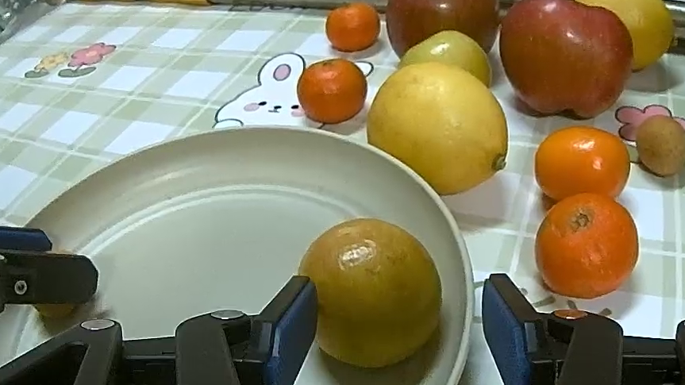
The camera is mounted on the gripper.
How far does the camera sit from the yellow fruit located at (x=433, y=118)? 9.4 inches
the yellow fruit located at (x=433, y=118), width 2.4 inches
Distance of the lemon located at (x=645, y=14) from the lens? 12.0 inches
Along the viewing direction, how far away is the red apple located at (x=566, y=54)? 10.8 inches
